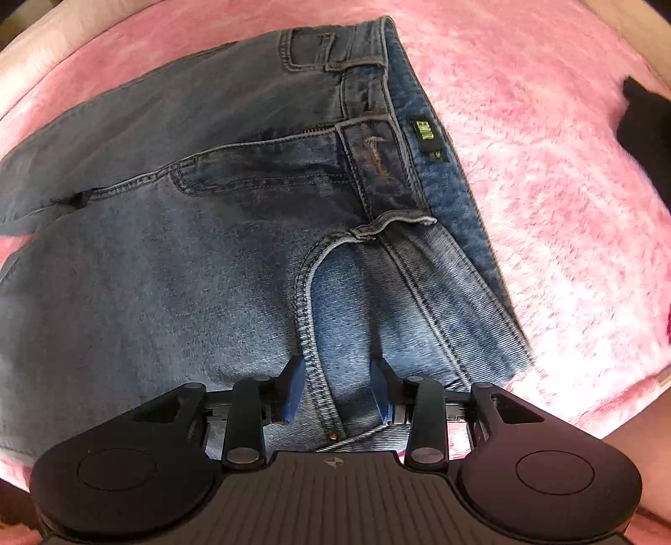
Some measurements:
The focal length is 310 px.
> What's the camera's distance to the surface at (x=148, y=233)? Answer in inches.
7.8 in.
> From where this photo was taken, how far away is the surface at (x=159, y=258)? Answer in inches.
7.5 in.
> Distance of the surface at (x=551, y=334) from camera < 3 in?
No.
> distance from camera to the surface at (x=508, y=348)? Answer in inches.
6.9 in.
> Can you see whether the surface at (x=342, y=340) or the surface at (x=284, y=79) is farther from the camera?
The surface at (x=284, y=79).
